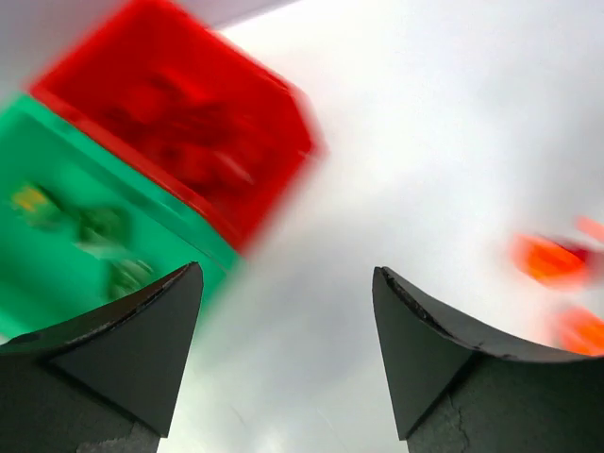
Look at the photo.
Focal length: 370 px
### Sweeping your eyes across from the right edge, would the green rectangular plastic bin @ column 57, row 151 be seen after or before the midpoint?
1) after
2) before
1

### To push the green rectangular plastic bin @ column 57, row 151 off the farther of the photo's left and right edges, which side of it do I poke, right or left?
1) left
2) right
1

